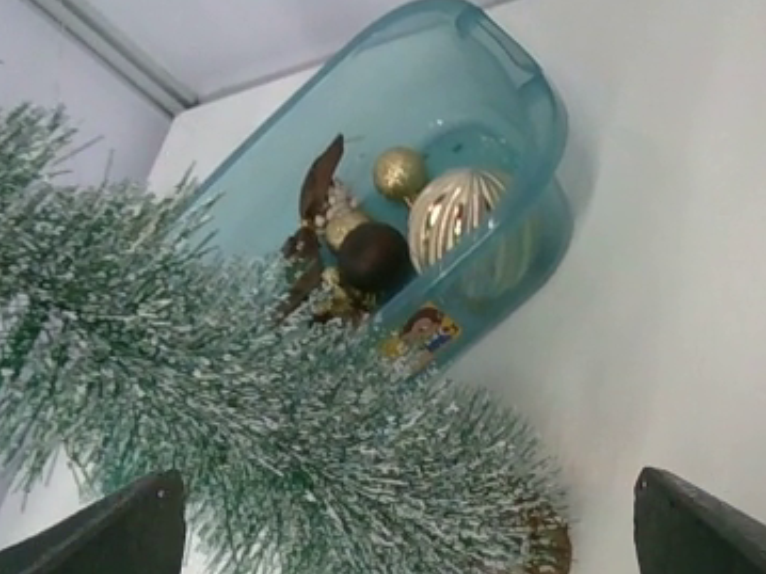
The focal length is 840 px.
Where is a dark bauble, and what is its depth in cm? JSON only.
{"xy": [372, 261], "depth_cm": 53.6}
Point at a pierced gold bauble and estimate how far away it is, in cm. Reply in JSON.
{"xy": [400, 167], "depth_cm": 57.3}
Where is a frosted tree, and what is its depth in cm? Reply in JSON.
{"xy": [368, 498], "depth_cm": 31.3}
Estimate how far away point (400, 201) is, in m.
0.59
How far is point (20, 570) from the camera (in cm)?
9.7
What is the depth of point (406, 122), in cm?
60.4
